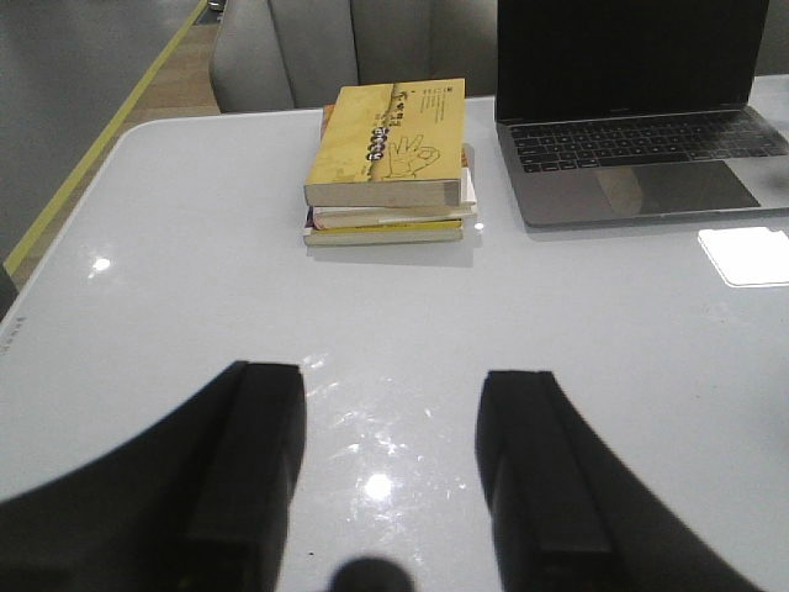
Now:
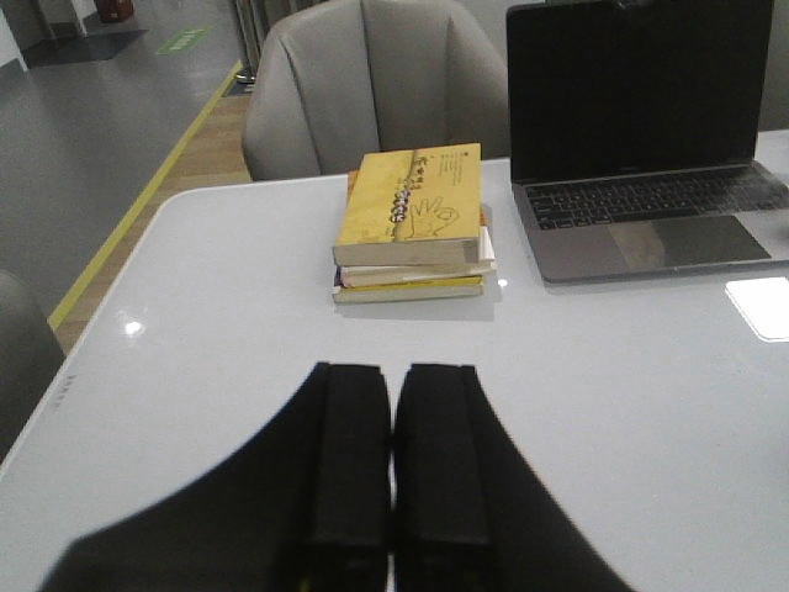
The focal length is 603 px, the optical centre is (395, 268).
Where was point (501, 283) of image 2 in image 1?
[481, 227]
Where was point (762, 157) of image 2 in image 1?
[756, 102]
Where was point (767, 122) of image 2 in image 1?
[760, 67]
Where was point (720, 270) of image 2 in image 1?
[707, 218]
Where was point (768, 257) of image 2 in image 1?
[757, 205]
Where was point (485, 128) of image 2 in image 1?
[470, 64]
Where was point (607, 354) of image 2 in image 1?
[588, 304]
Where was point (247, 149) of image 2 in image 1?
[215, 79]
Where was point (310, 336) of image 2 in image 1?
[279, 279]
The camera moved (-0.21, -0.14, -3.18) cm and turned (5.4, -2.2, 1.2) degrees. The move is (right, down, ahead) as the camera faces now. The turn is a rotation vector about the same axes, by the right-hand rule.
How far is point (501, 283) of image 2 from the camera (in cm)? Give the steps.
Same point in image 1: (481, 227)
Lens distortion: small
Without the rotation = (481, 227) rotated by (-5.4, 2.2, -1.2) degrees = (504, 282)
Disparity in x = 504 − 501 = 3 px, too small to triangulate
Depth ≈ 62.7 cm
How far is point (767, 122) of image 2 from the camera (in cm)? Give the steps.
Same point in image 1: (760, 67)
Lens distortion: small
Without the rotation = (760, 67) rotated by (-5.4, 2.2, -1.2) degrees = (778, 117)
Disparity in x = 778 − 767 = 11 px
Pixels from centre = 778 − 395 = 383 px
Depth = (focal length × move right − pixels from centre × move ahead) ÷ disparity = (603 × (-0.21) − 383 × (-3.18)) ÷ 11 = (-126.63 − (-1217.94)) ÷ 11 = 1091.31 ÷ 11 = 99.2 cm
